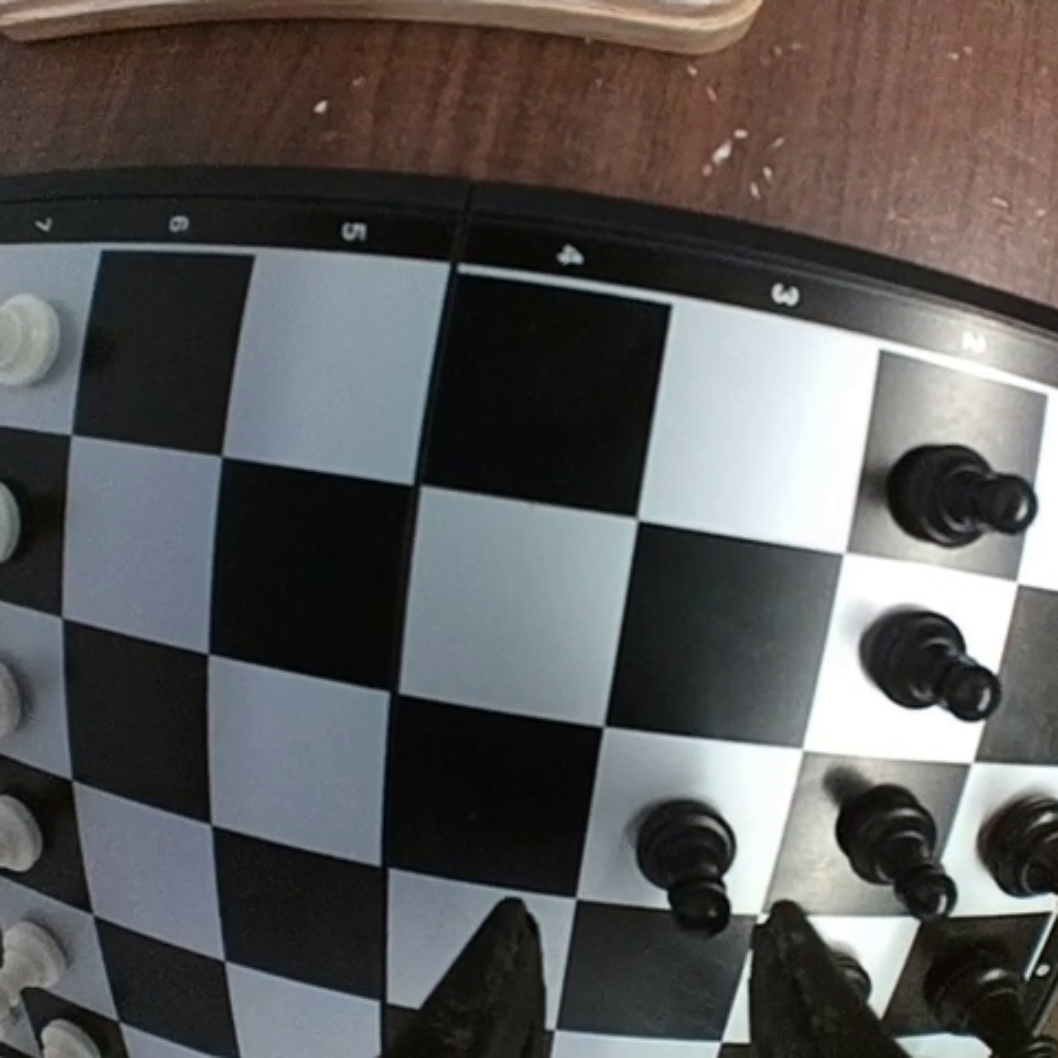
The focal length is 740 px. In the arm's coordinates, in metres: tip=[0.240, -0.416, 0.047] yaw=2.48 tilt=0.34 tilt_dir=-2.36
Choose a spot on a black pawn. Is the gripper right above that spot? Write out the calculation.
Black pawn: pixel (686, 860)
Where the gripper would land: (642, 879)
Offset right in the picture ≈ 0.006 m
Offset up in the picture ≈ 0.005 m
Picture right, in the arm's axes = (cos(yaw), sin(yaw)) = (cos(2.48), sin(2.48)) = (-0.789, 0.614)
Picture up, in the arm's axes = (-sin(yaw), cos(yaw)) = (-0.614, -0.789)
Move = offset right × picture right + offset up × picture up = 0.006 × (-0.789, 0.614) + 0.005 × (-0.614, -0.789) = (-0.008, 0.000) m
Target = tip + move = (0.240, -0.416) + (-0.008, 0.000) = (0.232, -0.416) m
Distance to move = √((-0.008)² + 0.000²) = 0.008 m
Lined up (within 0.02 m)? 0.008 < 0.02, so yes
